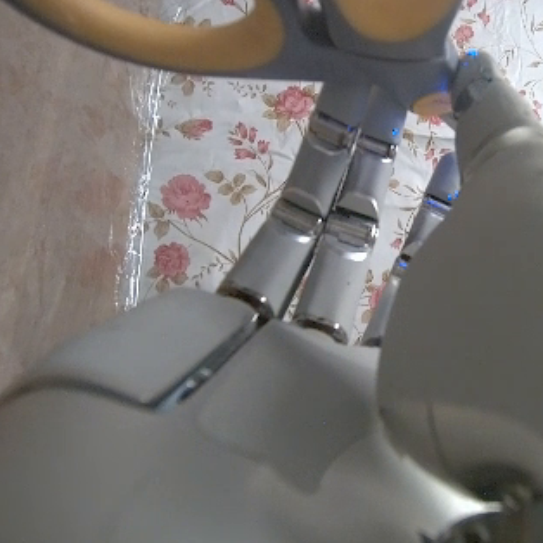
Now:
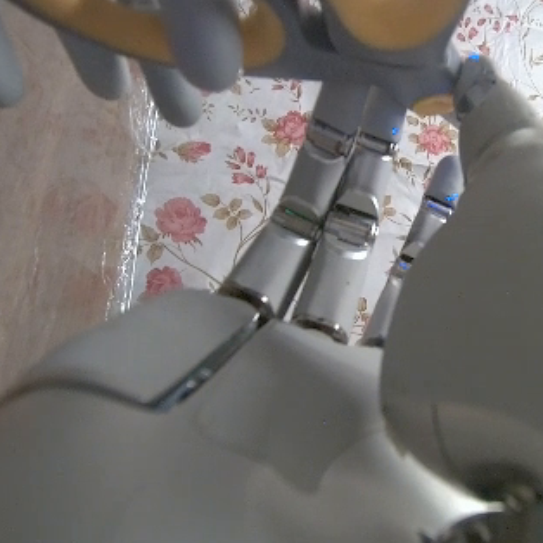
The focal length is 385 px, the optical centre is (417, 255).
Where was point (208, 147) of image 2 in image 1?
[210, 124]
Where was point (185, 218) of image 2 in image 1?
[190, 194]
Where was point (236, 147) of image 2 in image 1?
[237, 123]
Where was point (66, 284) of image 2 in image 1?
[74, 255]
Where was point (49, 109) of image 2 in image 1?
[48, 80]
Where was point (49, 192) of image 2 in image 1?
[52, 163]
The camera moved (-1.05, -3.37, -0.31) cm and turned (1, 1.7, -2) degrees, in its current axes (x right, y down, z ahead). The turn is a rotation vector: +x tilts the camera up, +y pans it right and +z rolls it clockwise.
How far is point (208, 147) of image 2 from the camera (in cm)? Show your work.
Same point in image 1: (210, 124)
Lens distortion: small, but non-square pixels can throw off triangulation
Depth ≈ 59.2 cm
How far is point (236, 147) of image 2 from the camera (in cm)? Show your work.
Same point in image 1: (237, 123)
Lens distortion: small, but non-square pixels can throw off triangulation
Depth ≈ 60.3 cm
